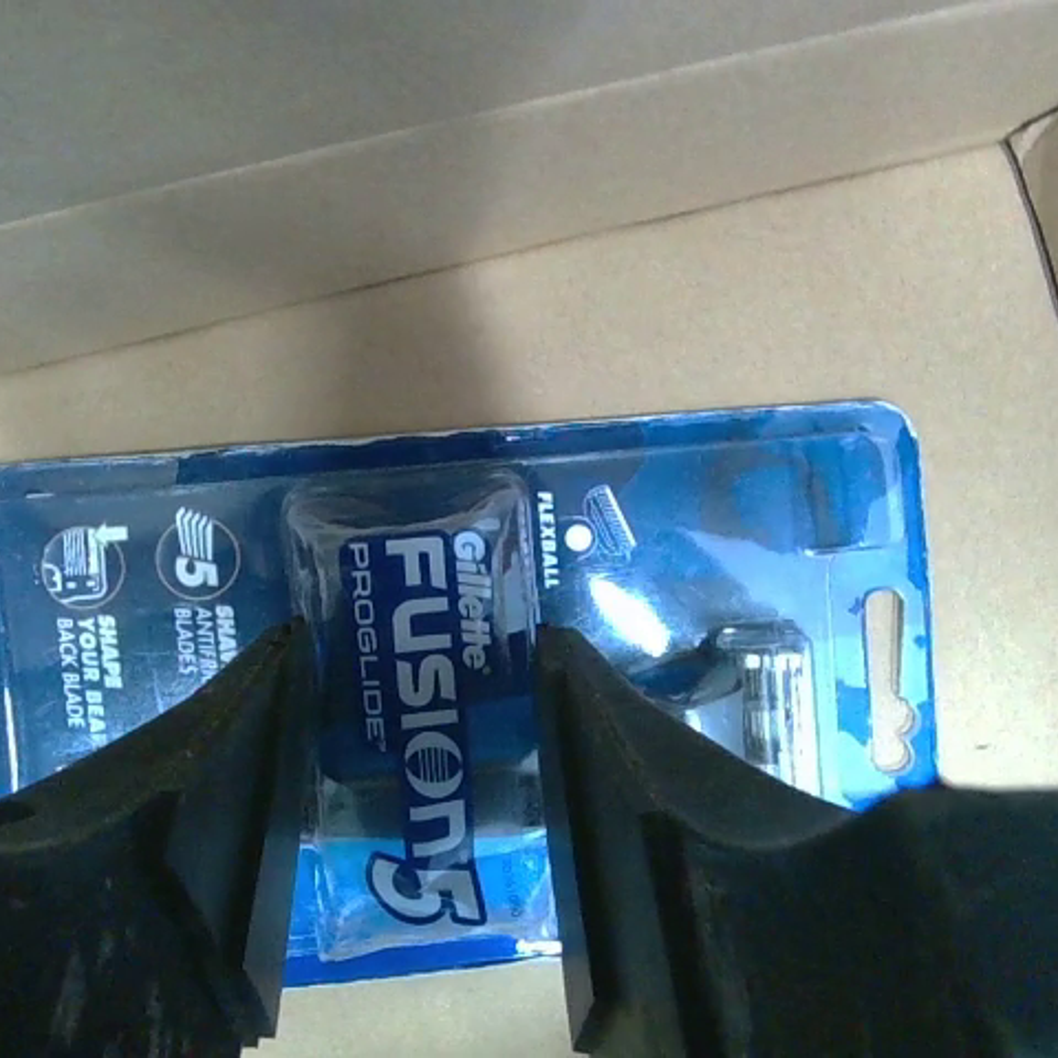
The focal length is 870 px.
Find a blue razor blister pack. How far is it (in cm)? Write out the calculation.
Location: (65, 596)
Edge pixels: (391, 437), (430, 969)
Apparent size = √((430 - 391)² + (969 - 437)²) = 533 px
True size ≈ 9.7 cm
Depth = focal length · true size / apparent size = 870 · 9.7 / 533 = 15.8 cm
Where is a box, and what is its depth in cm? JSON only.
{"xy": [358, 221], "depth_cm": 13.1}
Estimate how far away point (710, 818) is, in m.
0.07
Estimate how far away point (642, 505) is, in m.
0.16
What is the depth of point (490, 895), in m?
0.14
